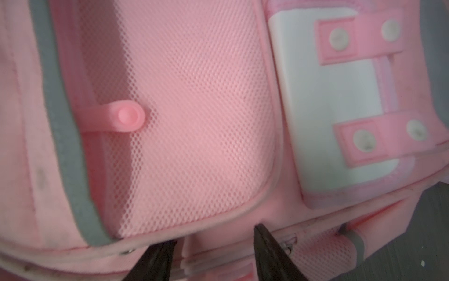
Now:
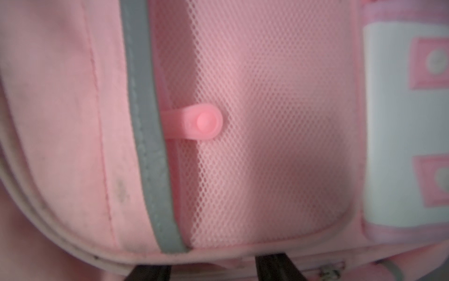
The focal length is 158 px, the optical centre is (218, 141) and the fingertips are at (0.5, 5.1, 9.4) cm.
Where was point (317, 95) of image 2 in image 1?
[230, 79]
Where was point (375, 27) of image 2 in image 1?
[279, 15]
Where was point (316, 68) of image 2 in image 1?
[227, 56]
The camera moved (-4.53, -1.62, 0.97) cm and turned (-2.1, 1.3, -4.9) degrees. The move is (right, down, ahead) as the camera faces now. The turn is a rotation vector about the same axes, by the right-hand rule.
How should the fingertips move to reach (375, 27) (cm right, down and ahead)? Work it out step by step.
Same point in image 1: (279, 15)
Lens distortion: small
With the camera's turn undone = (279, 15) rotated by (2.1, -1.3, 4.9) degrees = (288, 12)
Shift in x = 288 - 375 = -87 px
Pixels from centre = 288 - 218 = 70 px
Depth = (focal length * move right - pixels from centre * move ahead) / shift = (158 * (-4.53) - 70 * 0.97) / (-87) = (-715.74 - 67.9) / (-87) = -783.64 / (-87) = 9.0 cm
Right of the camera: about 9.0 cm
Down from the camera: about -6.1 cm
Offset = (right, down, depth) - fingertips = (9.0, -6.1, 9.0) - (0.5, 5.1, 9.4) = (8.5, -11.2, -0.4) cm
Would closing now pinch that exact spot? no
